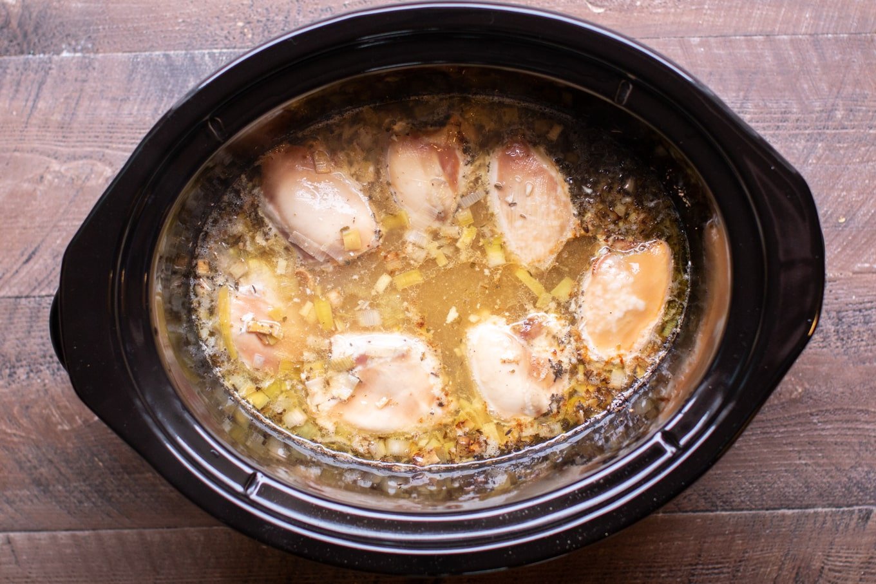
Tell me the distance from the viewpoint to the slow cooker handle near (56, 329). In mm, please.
around 414 millimeters

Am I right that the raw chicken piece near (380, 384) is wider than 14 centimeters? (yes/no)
no

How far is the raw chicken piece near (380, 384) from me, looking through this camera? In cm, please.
around 48.6 centimeters

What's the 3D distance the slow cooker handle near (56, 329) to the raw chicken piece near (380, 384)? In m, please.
around 0.172 meters

